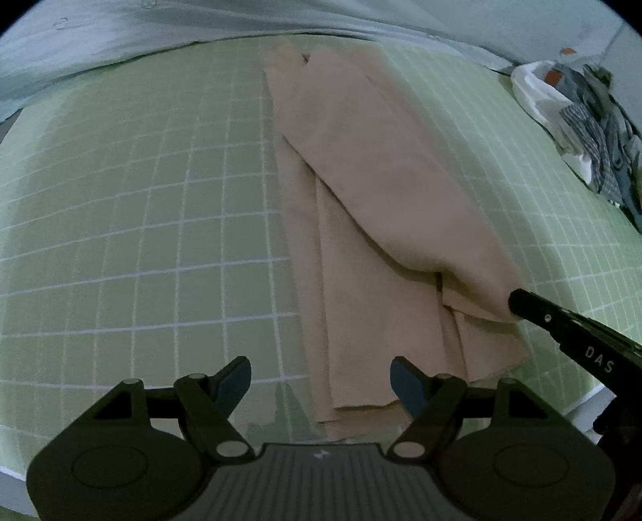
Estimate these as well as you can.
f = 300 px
**From where the camera stands, is pixel column 426, row 146 or pixel column 315, row 441 closer?**
pixel column 315, row 441

**Which one is more distant from the lens: pixel column 126, row 95 or pixel column 212, row 43?**
pixel column 212, row 43

**Is pixel column 545, row 193 or pixel column 472, row 482 the nearer one?**
pixel column 472, row 482

**How far does the camera sit from pixel column 237, row 126 in millimeters?**
284

**Roughly how far is pixel column 212, row 43 from pixel column 545, row 193 in the actual scene in millimeters?**
598

